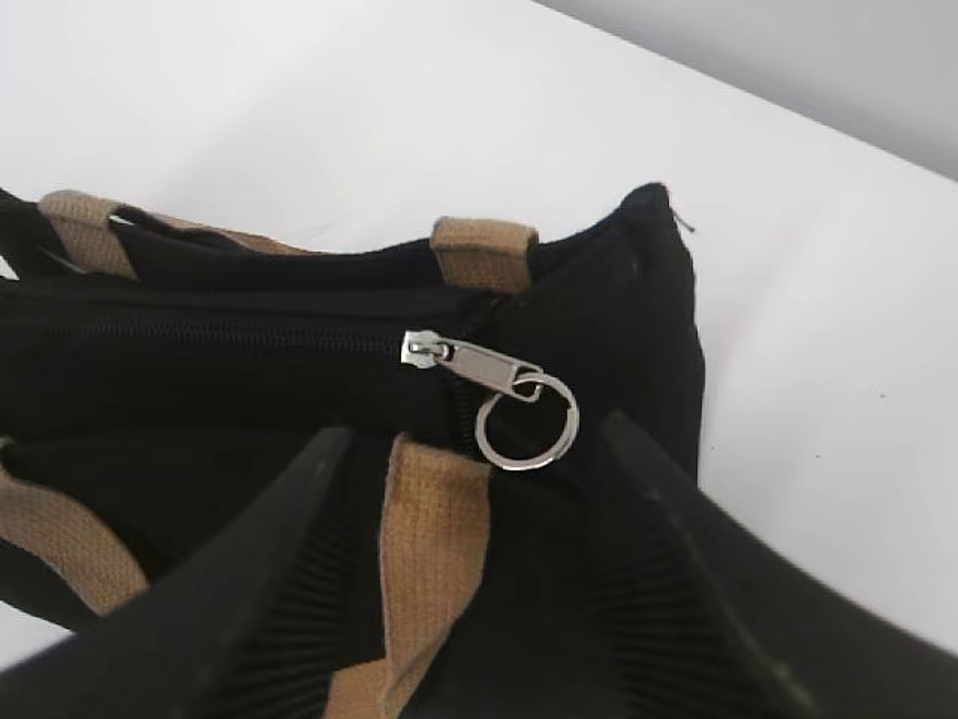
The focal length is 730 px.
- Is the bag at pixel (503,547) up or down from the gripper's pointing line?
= down
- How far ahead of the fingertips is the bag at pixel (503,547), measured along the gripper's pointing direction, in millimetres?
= 39
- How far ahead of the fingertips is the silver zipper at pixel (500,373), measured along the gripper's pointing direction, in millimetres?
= 53
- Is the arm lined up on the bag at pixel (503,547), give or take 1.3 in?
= No
